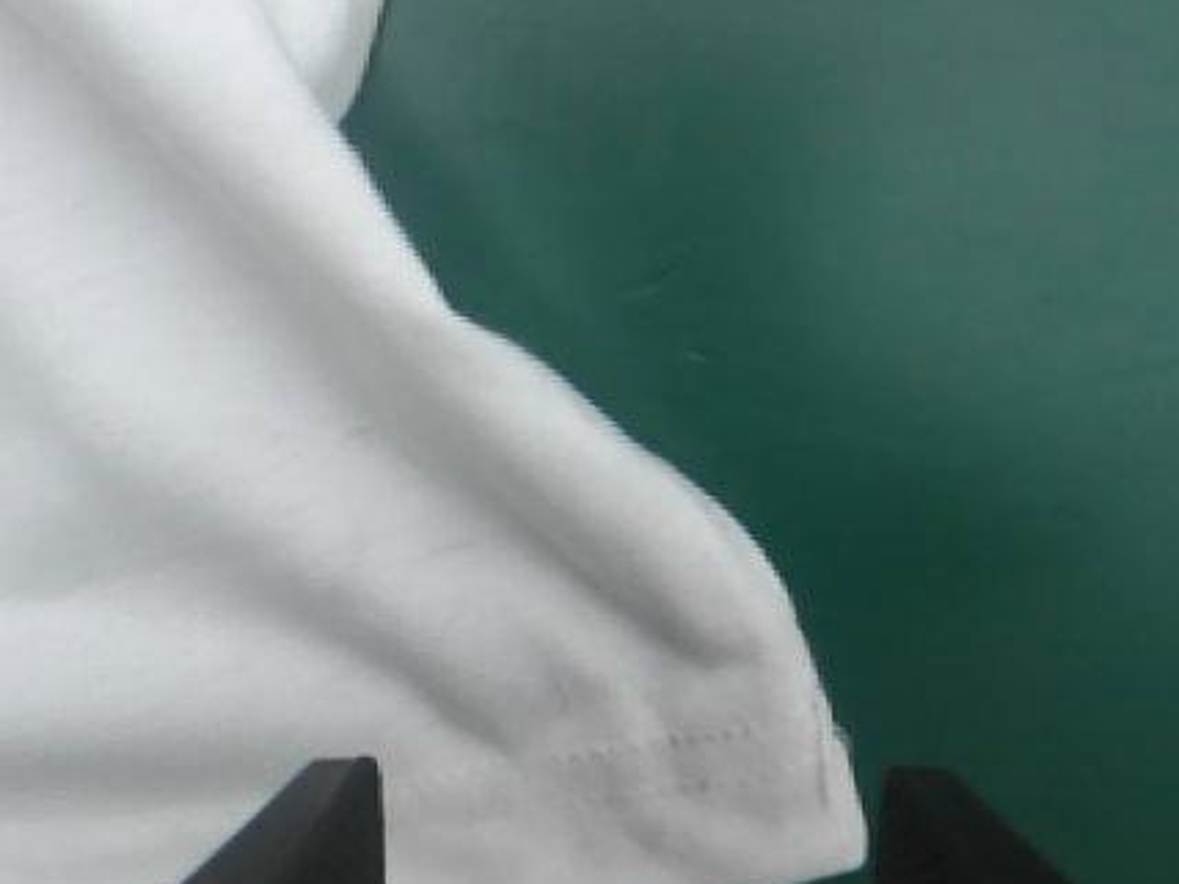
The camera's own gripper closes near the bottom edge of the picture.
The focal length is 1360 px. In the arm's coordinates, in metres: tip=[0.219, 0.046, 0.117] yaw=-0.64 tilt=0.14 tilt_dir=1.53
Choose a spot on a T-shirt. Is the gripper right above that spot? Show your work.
T-shirt: at (6, 194)
Going straight down, the gripper lands at: (650, 700)
Gap right in the image ≈ -0.070 m
Gap up in the image ≈ 0.056 m
Image right, in the arm's axes = (cos(yaw), sin(yaw)) = (cos(-0.64), sin(-0.64)) = (0.802, -0.597)
Image up, in the arm's axes = (-sin(yaw), cos(yaw)) = (0.597, 0.802)
Move = gap right × image right + gap up × image up = -0.070 × (0.802, -0.597) + 0.056 × (0.597, 0.802) = (-0.023, 0.087) m
Target = tip + move = (0.219, 0.046) + (-0.023, 0.087) = (0.196, 0.133) m
Length of the move = √((-0.023)² + 0.087²) = 0.090 m
Lined up (within 0.02 m)? 0.090 ≥ 0.02, so no
